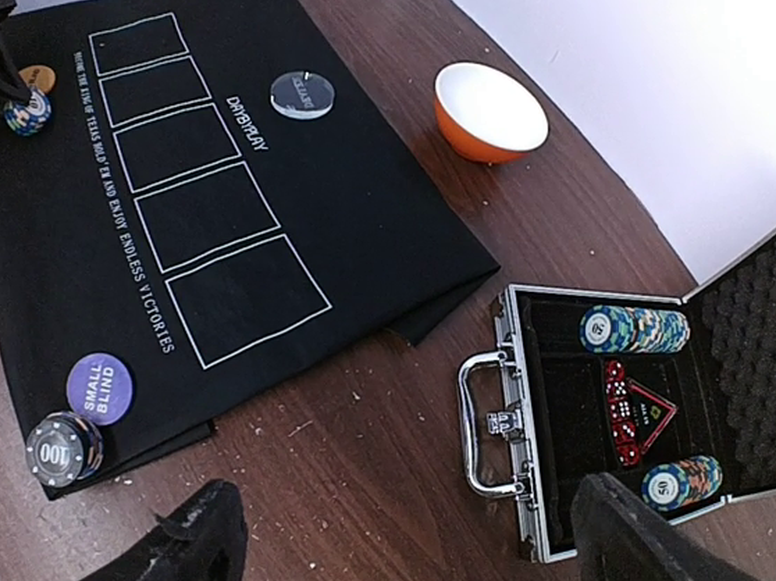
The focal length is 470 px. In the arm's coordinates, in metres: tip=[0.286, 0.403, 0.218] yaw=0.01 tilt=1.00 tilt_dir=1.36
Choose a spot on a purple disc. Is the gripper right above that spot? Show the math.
Purple disc: at (100, 384)
Going straight down, the gripper lands at: (305, 514)
Error right in the picture ≈ -0.136 m
Error up in the picture ≈ 0.063 m
Picture right, in the arm's axes = (cos(yaw), sin(yaw)) = (cos(0.01), sin(0.01)) = (1.000, 0.010)
Picture up, in the arm's axes = (-sin(yaw), cos(yaw)) = (-0.010, 1.000)
Move = error right * picture right + error up * picture up = -0.136 * (1.000, 0.010) + 0.063 * (-0.010, 1.000) = (-0.137, 0.062) m
New position = tip + move = (0.286, 0.403) + (-0.137, 0.062) = (0.149, 0.465) m
Distance to move = sqrt((-0.137)^2 + 0.062^2) = 0.150 m
Lined up (within 0.02 m)? 0.150 >= 0.02, so no
